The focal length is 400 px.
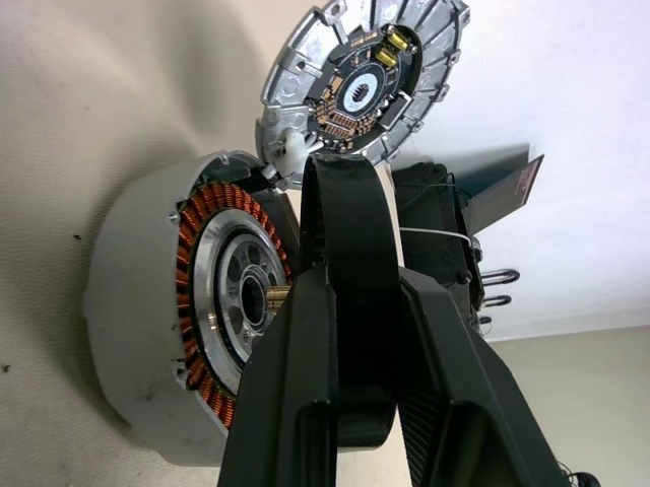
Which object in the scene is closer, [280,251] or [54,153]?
[54,153]

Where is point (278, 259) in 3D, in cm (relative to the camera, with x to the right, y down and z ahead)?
(-1.8, 0.5, 15.7)

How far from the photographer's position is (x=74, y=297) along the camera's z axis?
97 mm

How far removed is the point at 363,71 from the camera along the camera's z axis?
0.481 feet

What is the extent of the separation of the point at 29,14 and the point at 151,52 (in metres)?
0.045

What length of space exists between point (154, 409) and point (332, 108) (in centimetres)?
11.4

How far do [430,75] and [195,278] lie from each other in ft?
0.413

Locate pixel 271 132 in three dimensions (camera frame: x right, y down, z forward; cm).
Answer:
(-1.8, -3.8, 13.4)

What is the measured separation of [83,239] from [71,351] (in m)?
0.028

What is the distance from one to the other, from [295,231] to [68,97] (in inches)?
3.52

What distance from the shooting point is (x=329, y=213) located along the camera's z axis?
0.279 feet

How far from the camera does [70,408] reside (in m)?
0.090

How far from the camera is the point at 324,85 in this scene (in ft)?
0.453

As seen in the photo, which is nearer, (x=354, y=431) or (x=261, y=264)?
(x=354, y=431)

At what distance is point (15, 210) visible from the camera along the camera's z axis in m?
0.086

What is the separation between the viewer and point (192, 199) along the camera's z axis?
0.366 ft

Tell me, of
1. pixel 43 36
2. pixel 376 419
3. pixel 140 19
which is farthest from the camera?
pixel 140 19

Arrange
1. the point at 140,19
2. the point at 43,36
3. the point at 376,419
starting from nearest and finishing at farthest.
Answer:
the point at 376,419
the point at 43,36
the point at 140,19

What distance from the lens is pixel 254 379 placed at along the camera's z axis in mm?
63

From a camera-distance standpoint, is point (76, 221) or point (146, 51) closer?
point (76, 221)

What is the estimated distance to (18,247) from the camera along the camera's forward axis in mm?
86

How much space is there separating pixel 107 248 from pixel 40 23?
59 mm

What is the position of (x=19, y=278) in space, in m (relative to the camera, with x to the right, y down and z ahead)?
(-0.065, 0.007, 0.085)
